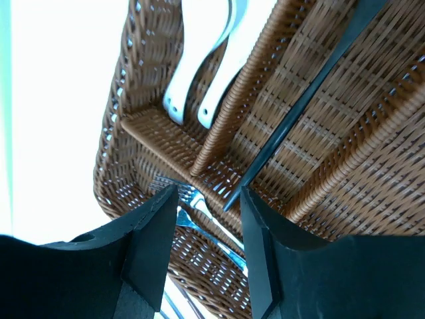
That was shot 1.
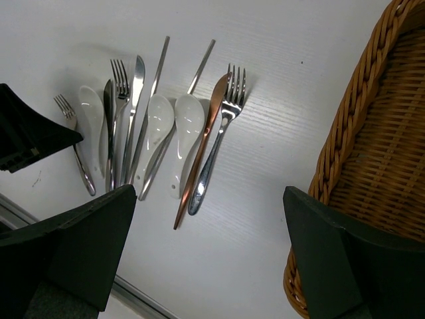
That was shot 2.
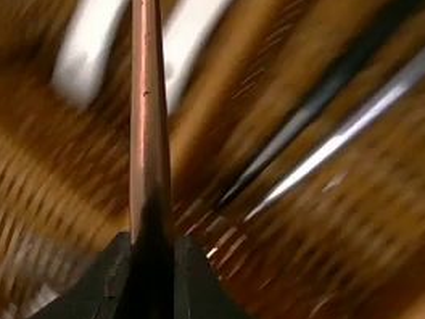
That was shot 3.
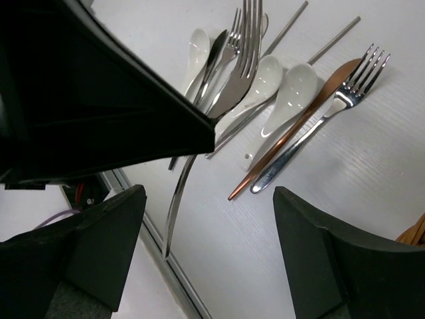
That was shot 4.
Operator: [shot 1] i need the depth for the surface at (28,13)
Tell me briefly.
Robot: The depth at the surface at (28,13) is 339 mm.
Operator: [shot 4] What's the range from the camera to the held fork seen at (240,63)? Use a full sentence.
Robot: Looking through the camera, the held fork seen at (240,63) is about 126 mm away.
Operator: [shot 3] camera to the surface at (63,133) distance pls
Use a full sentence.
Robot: Along the camera's viewing axis, the surface at (63,133) is 236 mm out.
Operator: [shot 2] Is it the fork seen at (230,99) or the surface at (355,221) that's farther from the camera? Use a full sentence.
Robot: Of the fork seen at (230,99) and the surface at (355,221), the more distant from the viewpoint is the fork seen at (230,99).
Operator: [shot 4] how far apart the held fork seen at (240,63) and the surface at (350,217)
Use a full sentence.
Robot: The held fork seen at (240,63) and the surface at (350,217) sit about 199 mm from each other.
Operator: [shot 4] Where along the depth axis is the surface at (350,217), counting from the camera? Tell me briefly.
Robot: The surface at (350,217) sits 250 mm from the camera.
